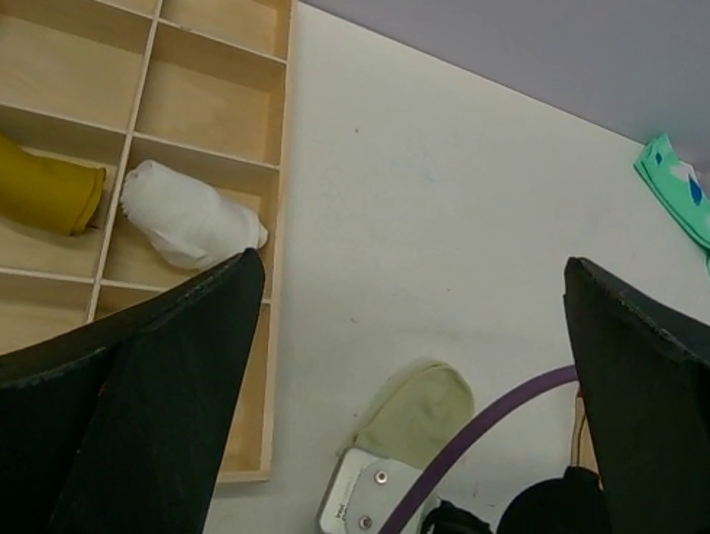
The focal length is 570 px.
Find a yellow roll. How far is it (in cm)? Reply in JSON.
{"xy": [31, 185], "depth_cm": 34.7}
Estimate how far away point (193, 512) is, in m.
0.109
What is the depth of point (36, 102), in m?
0.410
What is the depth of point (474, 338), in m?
0.537
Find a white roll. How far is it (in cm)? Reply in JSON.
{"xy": [190, 218], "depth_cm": 38.9}
